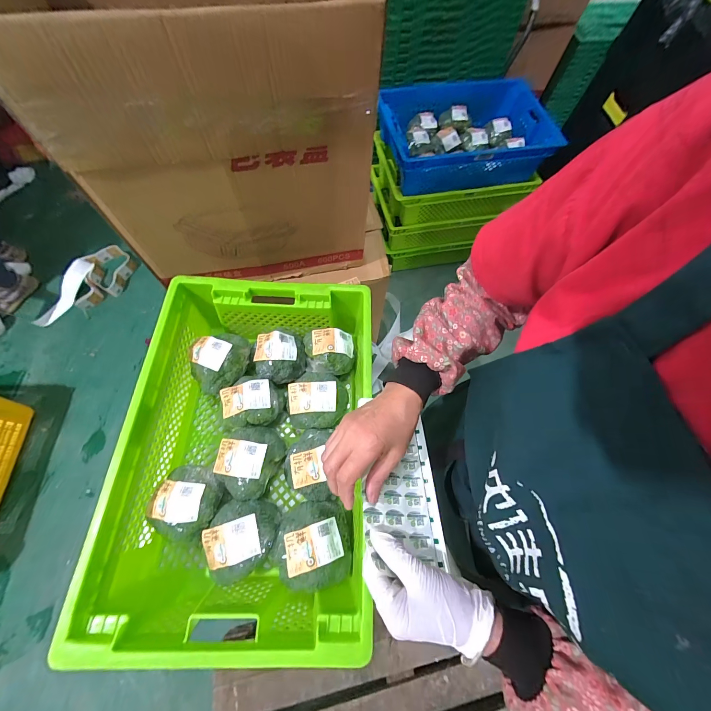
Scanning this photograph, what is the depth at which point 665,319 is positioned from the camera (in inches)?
6.54

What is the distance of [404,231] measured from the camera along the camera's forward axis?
4.100 ft

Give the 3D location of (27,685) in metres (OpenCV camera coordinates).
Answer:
(-0.947, 0.951, 0.866)

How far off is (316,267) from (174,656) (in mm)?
795

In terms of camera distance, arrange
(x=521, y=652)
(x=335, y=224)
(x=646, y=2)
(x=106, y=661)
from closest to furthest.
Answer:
(x=521, y=652) < (x=106, y=661) < (x=335, y=224) < (x=646, y=2)

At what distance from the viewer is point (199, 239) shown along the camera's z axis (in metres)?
0.676

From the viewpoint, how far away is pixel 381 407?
32.9cm

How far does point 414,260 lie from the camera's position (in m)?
1.437

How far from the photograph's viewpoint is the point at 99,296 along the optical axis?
137.7 cm

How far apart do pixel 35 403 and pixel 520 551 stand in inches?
66.51

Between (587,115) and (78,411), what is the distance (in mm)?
2182

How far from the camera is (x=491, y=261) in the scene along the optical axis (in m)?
0.314

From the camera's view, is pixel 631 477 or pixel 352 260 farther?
pixel 352 260

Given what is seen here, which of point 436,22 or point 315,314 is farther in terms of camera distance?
point 436,22

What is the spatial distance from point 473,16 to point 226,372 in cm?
135.4

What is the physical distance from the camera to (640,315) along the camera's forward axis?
6.92 inches

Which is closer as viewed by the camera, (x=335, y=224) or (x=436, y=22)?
(x=335, y=224)

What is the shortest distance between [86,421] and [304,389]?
1.139 metres

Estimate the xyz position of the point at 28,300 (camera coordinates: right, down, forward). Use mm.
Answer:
(-1475, -250, 1356)

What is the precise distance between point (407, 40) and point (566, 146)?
64.6 centimetres

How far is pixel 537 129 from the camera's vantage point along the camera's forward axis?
1084mm

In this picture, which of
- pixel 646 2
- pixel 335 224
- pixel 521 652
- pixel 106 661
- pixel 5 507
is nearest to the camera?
pixel 521 652

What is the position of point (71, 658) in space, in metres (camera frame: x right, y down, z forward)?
(-0.353, 0.377, 0.373)
